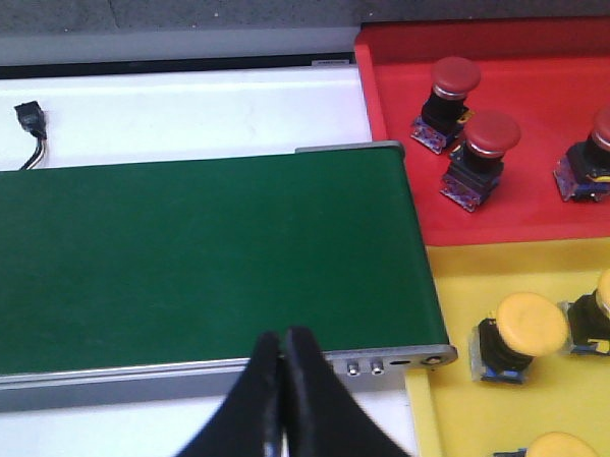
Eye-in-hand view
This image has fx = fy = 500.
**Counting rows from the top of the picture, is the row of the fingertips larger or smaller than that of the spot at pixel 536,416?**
Smaller

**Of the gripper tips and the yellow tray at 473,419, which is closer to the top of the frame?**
The gripper tips

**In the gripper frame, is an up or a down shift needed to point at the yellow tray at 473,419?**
Down

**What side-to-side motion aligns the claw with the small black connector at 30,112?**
Left by 23.6 centimetres

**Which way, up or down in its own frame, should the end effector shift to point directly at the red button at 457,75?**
Up

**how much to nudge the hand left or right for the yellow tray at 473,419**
Right by 11.9 centimetres

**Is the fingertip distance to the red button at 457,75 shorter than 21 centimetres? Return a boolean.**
False

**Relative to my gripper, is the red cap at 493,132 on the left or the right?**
Right

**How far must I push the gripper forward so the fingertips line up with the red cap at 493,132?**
25.9 centimetres

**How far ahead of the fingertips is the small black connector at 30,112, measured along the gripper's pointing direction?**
37.4 centimetres

